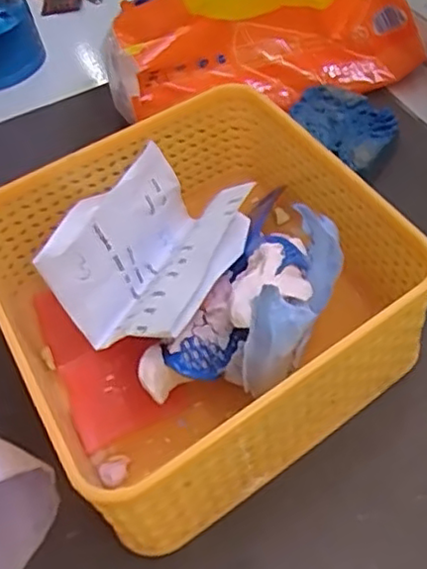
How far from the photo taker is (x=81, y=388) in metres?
0.253

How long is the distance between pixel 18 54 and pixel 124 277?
20.4 cm

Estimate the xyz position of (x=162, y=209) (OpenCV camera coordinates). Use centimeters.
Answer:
(-2.1, -3.3, 26.8)

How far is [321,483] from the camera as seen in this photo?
0.234 meters

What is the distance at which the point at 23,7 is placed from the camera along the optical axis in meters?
0.378

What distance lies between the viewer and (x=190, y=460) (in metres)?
0.183

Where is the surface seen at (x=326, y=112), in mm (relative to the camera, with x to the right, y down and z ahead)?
(59, -89, 314)

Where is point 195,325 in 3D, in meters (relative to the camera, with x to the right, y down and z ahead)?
(-0.006, 0.013, 0.235)

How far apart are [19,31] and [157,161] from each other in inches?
7.07

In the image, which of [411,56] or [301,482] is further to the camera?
[411,56]

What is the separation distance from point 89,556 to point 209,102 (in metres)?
0.172

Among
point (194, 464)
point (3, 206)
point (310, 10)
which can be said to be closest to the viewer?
point (194, 464)

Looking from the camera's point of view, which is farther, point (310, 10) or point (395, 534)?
point (310, 10)

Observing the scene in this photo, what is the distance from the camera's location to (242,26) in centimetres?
31.9

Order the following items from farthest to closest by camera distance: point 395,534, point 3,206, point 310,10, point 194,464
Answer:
point 310,10 → point 3,206 → point 395,534 → point 194,464

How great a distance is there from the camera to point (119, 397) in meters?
0.248

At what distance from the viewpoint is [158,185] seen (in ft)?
0.857

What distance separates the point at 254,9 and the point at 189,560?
24.9cm

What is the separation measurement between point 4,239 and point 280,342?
0.129 meters

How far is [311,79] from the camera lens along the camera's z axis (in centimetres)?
32.9

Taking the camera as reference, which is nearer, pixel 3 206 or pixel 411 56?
pixel 3 206

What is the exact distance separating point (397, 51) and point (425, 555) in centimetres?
24.4

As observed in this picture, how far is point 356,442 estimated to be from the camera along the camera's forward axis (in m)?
0.239
